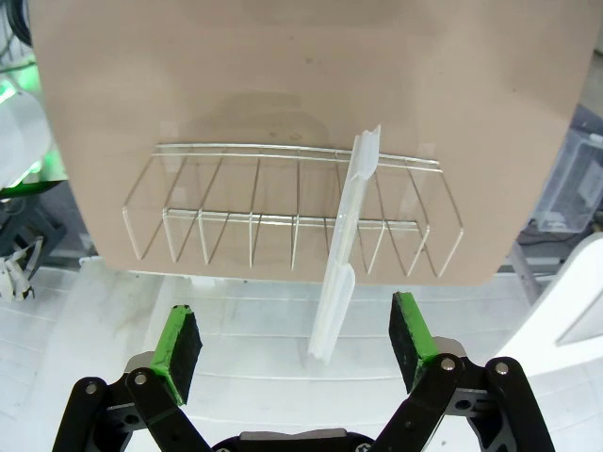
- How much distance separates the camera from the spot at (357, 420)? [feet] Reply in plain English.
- Close to 4.0 ft.
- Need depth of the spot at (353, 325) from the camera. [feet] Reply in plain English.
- Approximately 5.2 ft.
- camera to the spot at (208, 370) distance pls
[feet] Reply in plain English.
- Looks like 4.5 ft.
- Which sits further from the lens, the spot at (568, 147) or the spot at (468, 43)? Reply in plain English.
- The farther one is the spot at (568, 147).
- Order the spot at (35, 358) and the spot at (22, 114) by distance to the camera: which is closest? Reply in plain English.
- The spot at (22, 114) is closer.
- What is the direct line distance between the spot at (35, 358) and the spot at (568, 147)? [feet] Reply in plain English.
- I get 9.0 ft.
